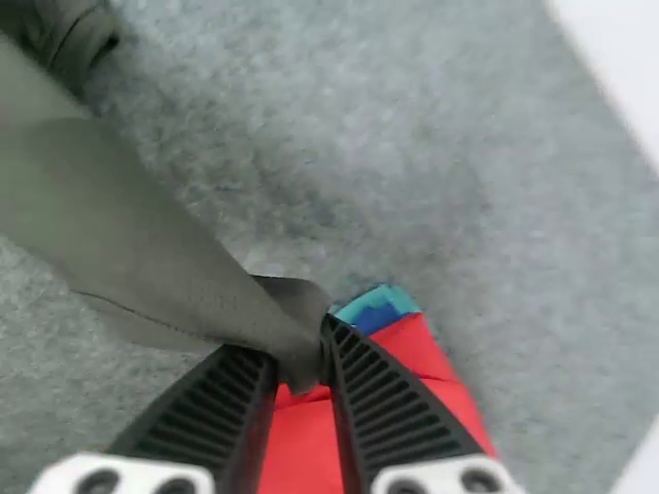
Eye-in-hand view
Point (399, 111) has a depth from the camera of 319 millimetres.
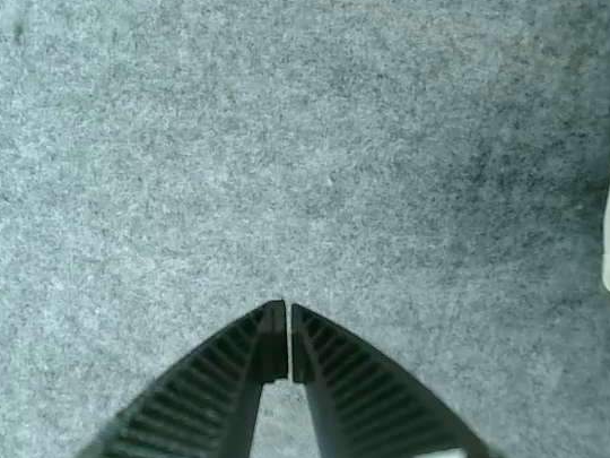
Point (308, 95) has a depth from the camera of 218 millimetres.
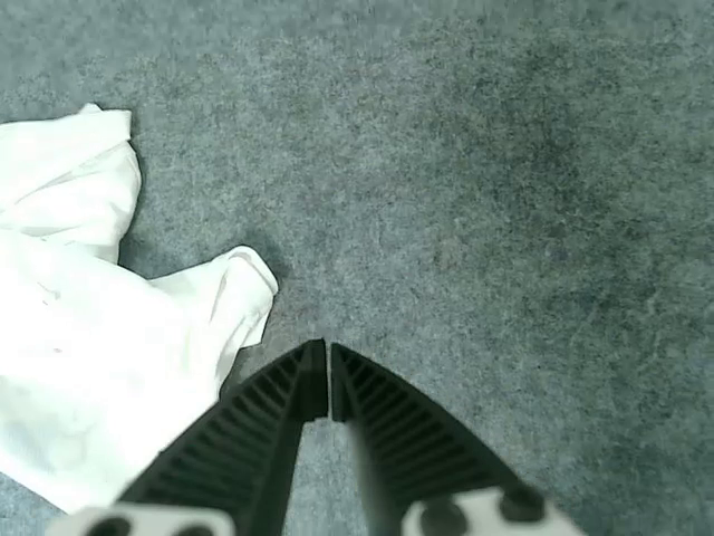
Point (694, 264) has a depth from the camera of 257 millimetres.
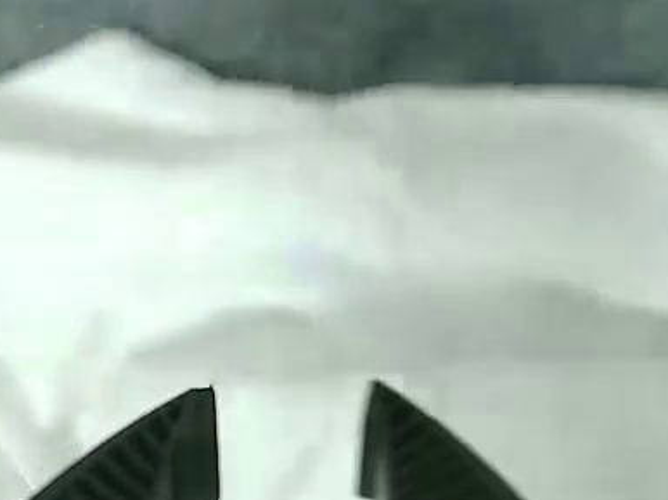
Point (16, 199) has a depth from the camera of 230 millimetres.
